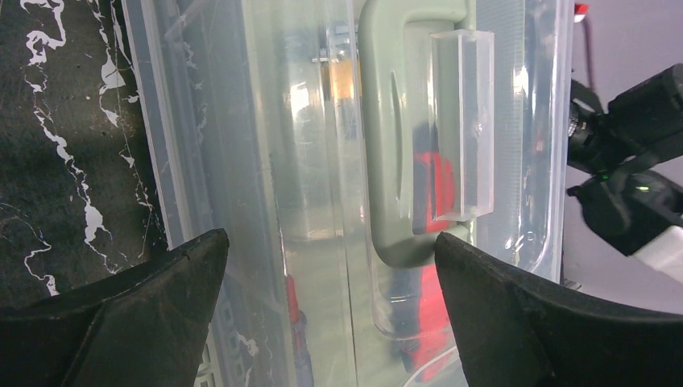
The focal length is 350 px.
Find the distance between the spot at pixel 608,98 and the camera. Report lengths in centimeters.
61.2 centimeters.

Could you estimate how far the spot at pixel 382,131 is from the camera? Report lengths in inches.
5.1 inches.

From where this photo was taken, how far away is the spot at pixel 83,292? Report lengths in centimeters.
8.1 centimeters.

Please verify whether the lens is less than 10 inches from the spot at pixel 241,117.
Yes.

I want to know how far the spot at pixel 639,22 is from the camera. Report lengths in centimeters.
55.7 centimeters.

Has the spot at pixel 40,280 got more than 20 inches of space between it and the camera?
No.

